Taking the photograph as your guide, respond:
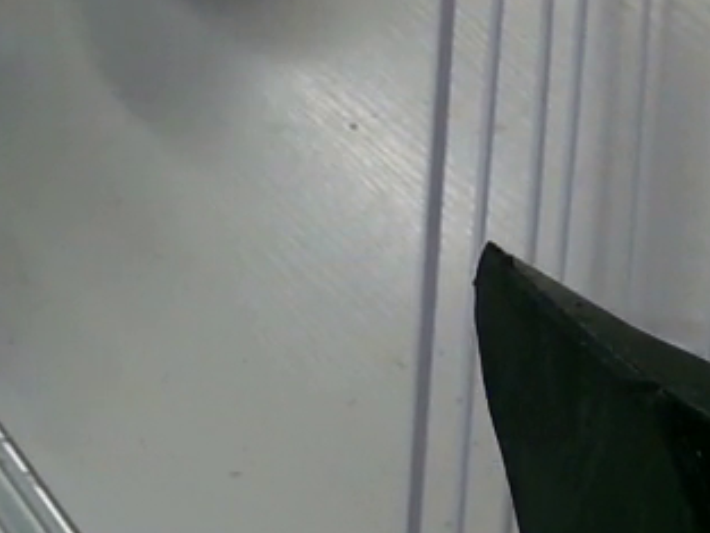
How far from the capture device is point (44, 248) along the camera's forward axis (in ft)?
1.578

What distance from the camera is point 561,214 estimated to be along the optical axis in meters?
0.352

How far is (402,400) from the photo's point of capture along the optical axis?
0.396 m

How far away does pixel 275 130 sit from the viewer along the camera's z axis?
40.4 cm

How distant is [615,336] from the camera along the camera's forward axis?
0.363 feet

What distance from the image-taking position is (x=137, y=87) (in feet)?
1.433

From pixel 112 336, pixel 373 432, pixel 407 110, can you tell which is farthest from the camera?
pixel 112 336

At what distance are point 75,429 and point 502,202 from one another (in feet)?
0.891

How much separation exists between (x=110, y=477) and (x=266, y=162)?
198mm

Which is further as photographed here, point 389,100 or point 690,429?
point 389,100

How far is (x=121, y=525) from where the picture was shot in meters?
0.482

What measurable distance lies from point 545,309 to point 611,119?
23.8 cm

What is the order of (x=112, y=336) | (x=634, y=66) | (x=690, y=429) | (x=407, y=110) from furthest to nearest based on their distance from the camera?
(x=112, y=336) → (x=407, y=110) → (x=634, y=66) → (x=690, y=429)

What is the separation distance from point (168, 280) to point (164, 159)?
0.060 meters

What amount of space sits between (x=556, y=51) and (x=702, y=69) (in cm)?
5.1

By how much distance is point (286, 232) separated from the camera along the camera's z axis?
16.12 inches

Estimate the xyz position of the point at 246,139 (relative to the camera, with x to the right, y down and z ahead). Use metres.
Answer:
(-0.051, -0.059, 0.412)

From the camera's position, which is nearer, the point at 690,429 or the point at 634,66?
the point at 690,429

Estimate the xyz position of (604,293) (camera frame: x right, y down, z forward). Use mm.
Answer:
(93, 9, 351)

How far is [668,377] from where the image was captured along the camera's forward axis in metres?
0.097

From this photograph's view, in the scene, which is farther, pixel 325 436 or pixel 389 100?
pixel 325 436

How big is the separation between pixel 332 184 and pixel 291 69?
5.6cm

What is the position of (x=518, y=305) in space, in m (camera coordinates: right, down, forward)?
(0.023, 0.005, 0.131)
